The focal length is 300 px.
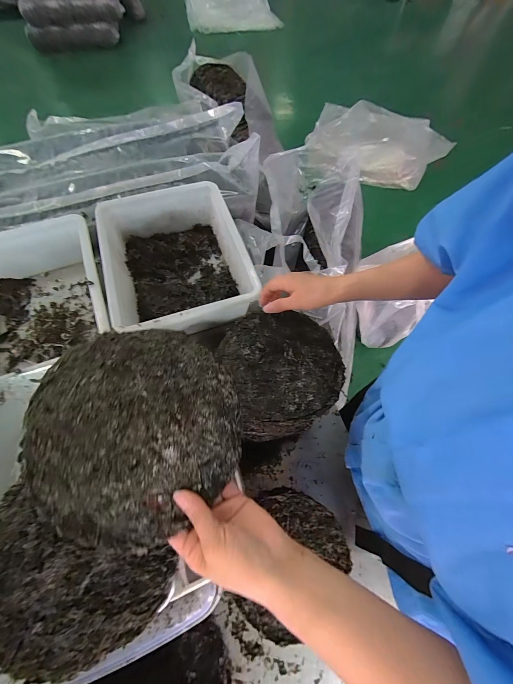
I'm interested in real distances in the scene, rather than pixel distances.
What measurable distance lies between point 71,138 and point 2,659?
3.415 feet

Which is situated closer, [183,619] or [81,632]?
[81,632]

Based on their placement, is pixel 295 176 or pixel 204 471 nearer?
pixel 204 471

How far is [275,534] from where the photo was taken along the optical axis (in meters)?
0.270

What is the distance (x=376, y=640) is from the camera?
231 millimetres

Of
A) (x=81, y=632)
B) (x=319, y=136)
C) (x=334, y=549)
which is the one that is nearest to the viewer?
(x=81, y=632)

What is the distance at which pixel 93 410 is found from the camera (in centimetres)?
28.2

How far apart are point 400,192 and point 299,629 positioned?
106.15 inches

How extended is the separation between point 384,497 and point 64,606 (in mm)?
353

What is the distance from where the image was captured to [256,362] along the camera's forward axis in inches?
19.53

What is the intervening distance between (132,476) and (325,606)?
19.4 centimetres

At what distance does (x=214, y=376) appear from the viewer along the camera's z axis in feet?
1.030

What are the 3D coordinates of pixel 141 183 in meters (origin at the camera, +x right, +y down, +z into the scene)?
(-0.288, -0.395, 0.749)

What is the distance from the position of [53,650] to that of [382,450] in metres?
0.379

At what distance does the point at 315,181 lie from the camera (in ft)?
3.990

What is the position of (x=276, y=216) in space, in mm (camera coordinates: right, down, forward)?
(48, -307, 734)

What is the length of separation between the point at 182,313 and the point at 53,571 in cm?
37.9

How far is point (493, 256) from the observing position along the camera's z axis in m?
0.235

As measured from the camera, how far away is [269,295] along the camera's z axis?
0.504 m

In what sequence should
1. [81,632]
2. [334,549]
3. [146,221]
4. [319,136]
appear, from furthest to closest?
[319,136] → [146,221] → [334,549] → [81,632]

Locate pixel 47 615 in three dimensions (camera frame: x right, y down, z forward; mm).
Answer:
(-200, 262, 287)

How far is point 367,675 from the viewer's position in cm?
21.6
